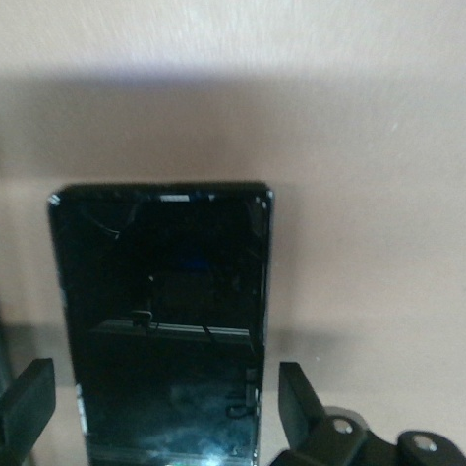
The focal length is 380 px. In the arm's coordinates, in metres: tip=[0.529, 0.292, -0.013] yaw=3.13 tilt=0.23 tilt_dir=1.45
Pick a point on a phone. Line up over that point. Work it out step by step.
Phone: at (164, 319)
Spot straight below the gripper: (171, 370)
Error right in the image ≈ 0.001 m
Error up in the image ≈ 0.040 m
Image right, in the arm's axes = (cos(yaw), sin(yaw)) = (cos(3.13), sin(3.13)) = (-1.000, 0.012)
Image up, in the arm's axes = (-sin(yaw), cos(yaw)) = (-0.012, -1.000)
Move = error right × image right + error up × image up = 0.001 × (-1.000, 0.012) + 0.040 × (-0.012, -1.000) = (-0.001, -0.040) m
New position = tip + move = (0.529, 0.292) + (-0.001, -0.040) = (0.528, 0.252) m
Distance to move = √((-0.001)² + (-0.040)²) = 0.040 m
Already lined up (within 0.02 m)? 0.040 ≥ 0.02, so no
